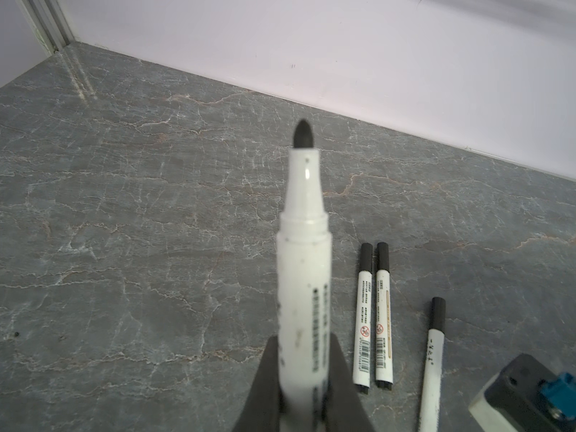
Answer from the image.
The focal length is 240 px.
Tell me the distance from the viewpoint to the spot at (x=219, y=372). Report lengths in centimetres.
About 20.5 centimetres.
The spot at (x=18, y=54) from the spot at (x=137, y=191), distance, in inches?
About 12.4 inches.
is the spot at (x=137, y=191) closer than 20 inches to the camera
Yes.
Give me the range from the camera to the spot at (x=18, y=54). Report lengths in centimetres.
About 37.3 centimetres.
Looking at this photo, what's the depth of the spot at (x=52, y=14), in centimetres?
About 40.0 centimetres.
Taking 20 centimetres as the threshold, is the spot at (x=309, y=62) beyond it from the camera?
Yes.
